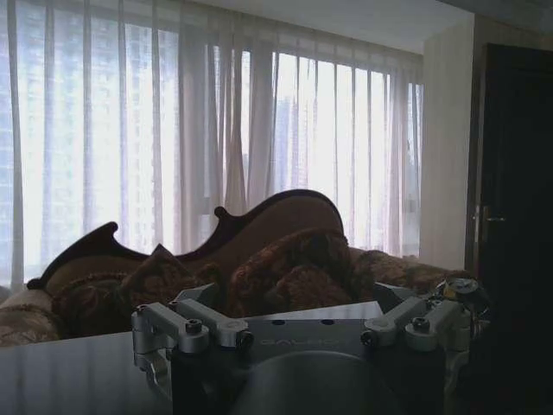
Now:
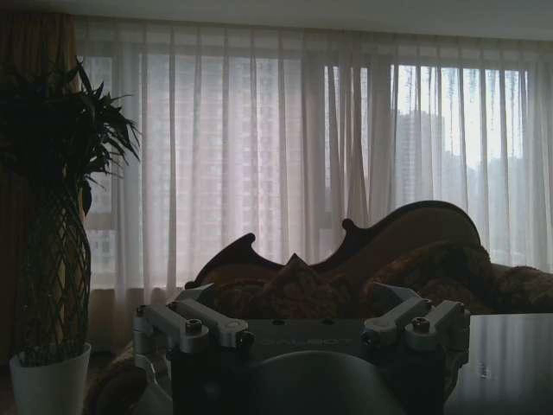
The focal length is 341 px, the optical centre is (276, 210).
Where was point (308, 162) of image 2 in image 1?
[185, 145]
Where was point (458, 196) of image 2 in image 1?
[328, 186]
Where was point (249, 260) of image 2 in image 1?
[110, 251]
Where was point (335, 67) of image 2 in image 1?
[216, 47]
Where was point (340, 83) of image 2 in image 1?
[220, 64]
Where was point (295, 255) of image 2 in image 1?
[159, 245]
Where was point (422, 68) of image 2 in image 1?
[301, 60]
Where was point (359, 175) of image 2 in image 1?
[238, 161]
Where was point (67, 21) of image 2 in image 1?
out of view
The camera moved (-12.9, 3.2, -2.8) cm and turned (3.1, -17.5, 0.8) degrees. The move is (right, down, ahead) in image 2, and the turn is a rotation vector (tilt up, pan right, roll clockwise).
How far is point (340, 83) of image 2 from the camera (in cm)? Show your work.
In image 1: (220, 64)
Lens distortion: small
With the camera's turn undone = (220, 64) rotated by (-3.1, 17.5, -0.8) degrees = (323, 86)
Disparity in x = 323 - 340 = -17 px
Pixels from centre = 323 - 276 = 47 px
Depth = (focal length * move right - pixels from centre * move ahead) / disparity = (341 * (-12.9) - 47 * (-2.8)) / (-17) = (-4398.9 - (-131.6)) / (-17) = -4267.3 / (-17) = 251.0 cm
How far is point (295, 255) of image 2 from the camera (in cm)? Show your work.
In image 1: (159, 245)
Lens distortion: small
With the camera's turn undone = (159, 245) rotated by (-3.1, 17.5, -0.8) degrees = (268, 262)
Disparity in x = 268 - 295 = -27 px
Pixels from centre = 268 - 276 = -8 px
Depth = (focal length * move right - pixels from centre * move ahead) / disparity = (341 * (-12.9) - (-8) * (-2.8)) / (-27) = (-4398.9 - 22.4) / (-27) = -4421.3 / (-27) = 163.8 cm
